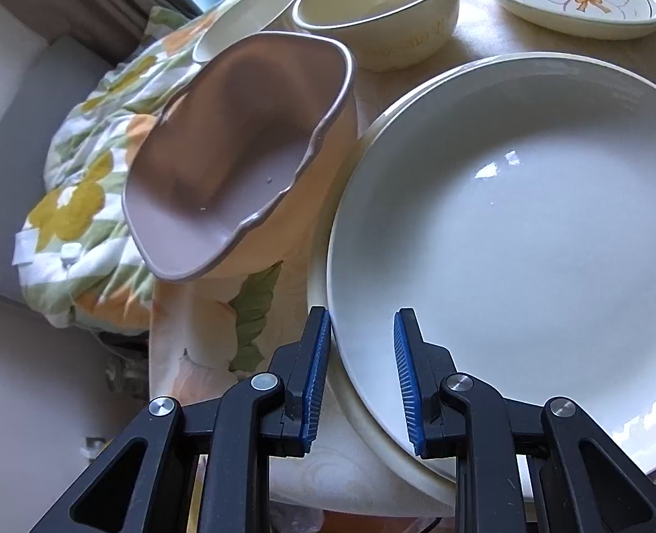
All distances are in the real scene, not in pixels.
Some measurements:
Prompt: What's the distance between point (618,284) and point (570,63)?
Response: About 10.4 cm.

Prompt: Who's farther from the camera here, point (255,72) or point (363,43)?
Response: Point (255,72).

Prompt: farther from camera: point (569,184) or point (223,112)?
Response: Point (223,112).

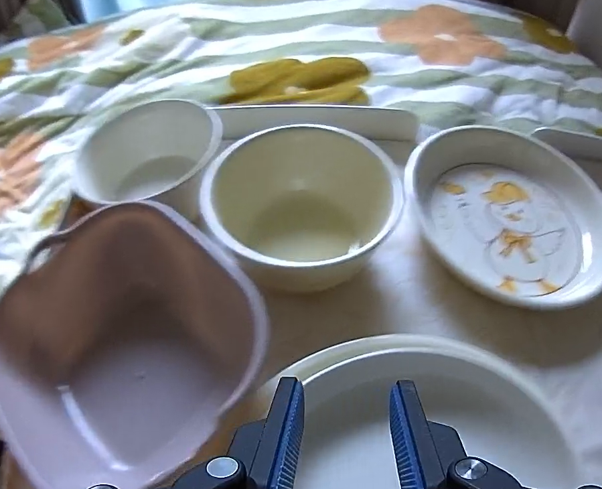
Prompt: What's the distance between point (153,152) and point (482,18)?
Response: About 98.0 cm.

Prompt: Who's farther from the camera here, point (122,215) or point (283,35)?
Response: Point (283,35).

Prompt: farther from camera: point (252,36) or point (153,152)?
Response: Point (252,36).

